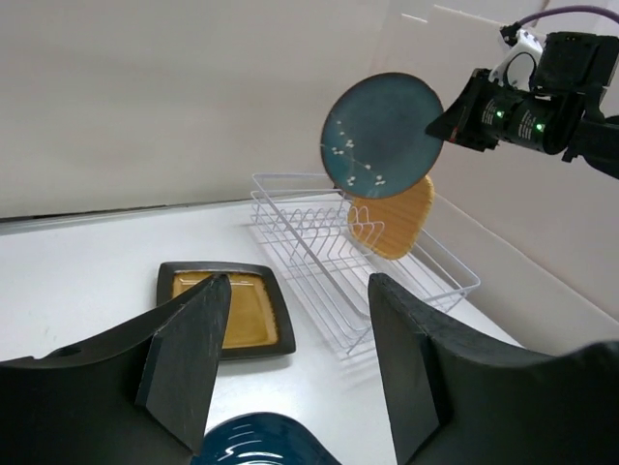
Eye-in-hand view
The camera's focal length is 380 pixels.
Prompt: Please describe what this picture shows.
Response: Viewed between two dark gripper fingers, a white surface holds several dishes and a white wire rack, while another robotic arm holds a round, dark teal plate.

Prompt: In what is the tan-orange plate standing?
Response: In the white wire rack.

Prompt: What's the depth of the dark blue leaf plate at (256, 441) in this frame?
Response: Approx. 16.4 inches.

Prompt: Find the distance between the mustard square plate at (253, 312) and the camera.
Response: Approx. 24.2 inches.

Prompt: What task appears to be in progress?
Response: A robot appears to be handling plates at a dish rack.

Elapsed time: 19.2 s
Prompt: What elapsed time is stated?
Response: 19.2 s

